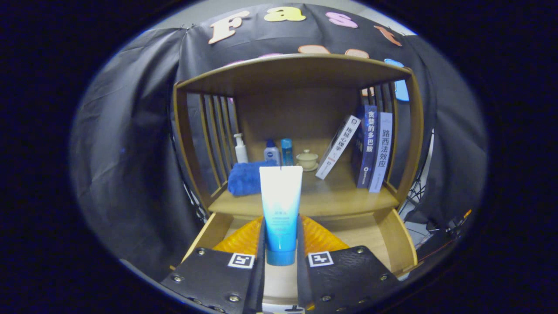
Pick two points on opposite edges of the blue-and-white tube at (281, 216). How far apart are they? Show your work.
Actual span ~ 3.2 cm
Edges: (263, 216), (298, 216)
Span in the image = 298 - 263 = 35 px
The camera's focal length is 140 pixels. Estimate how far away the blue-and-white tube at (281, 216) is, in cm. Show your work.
Distance from the camera = focal length * actual span / span in the image = 140 * 3.2 / 35 = 12.8 cm
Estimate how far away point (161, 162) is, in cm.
54.5
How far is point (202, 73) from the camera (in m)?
0.517
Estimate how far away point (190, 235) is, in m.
0.632
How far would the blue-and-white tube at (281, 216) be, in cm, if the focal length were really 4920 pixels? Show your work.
Distance from the camera = focal length * actual span / span in the image = 4920 * 3.2 / 35 = 449.8 cm
